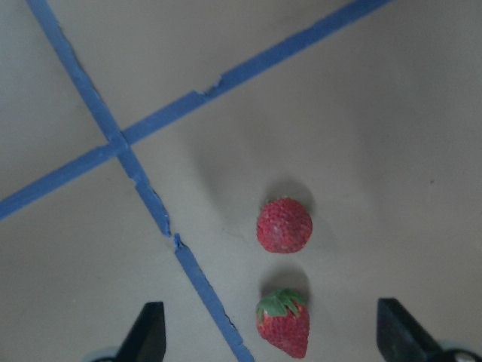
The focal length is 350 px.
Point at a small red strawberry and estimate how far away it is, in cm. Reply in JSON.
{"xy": [282, 312], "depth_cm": 19.5}
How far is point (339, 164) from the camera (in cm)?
20.5
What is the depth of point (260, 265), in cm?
21.7
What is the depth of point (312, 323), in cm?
22.3
